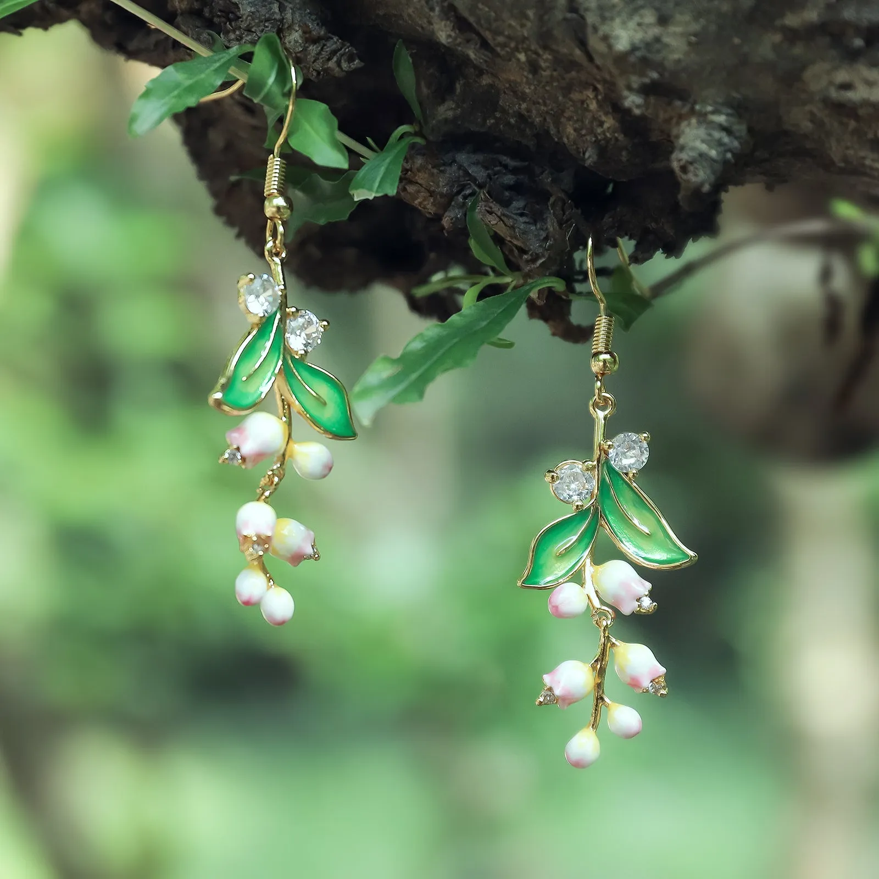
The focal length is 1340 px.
[INFO] the dangling floral charm located at (293, 395) grip opening: 0.6 inches
[INFO] the gold ear wire located at (602, 323) distance from viewpoint: 5.8 inches
[INFO] the gold ear wire located at (602, 323) tip-to-tip length: 0.7 inches
